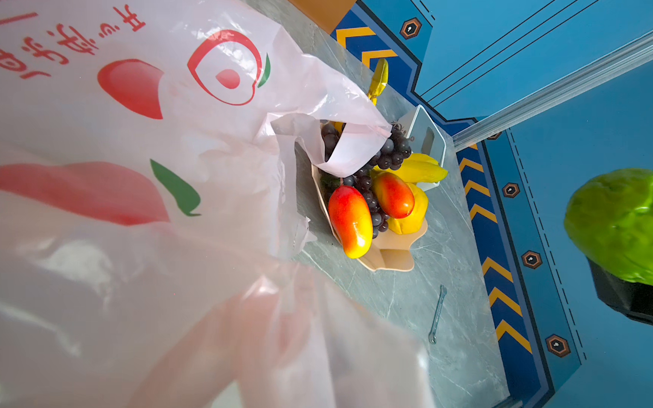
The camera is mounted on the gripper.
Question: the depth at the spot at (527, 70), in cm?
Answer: Looks like 66.9 cm.

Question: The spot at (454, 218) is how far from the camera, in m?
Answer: Around 0.687 m.

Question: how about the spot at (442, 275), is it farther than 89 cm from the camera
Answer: no

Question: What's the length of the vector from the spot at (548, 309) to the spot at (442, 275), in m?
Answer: 0.329 m

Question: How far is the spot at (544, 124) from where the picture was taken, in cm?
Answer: Somewhere near 73.7 cm.

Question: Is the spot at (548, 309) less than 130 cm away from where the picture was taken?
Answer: yes

